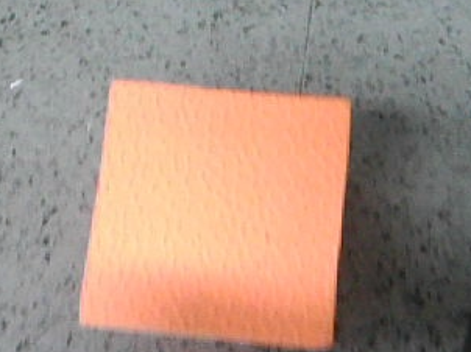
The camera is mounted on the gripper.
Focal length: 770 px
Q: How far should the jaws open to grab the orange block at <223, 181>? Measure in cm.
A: ~6.0 centimeters
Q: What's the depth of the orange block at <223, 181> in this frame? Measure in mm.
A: ~187 millimeters
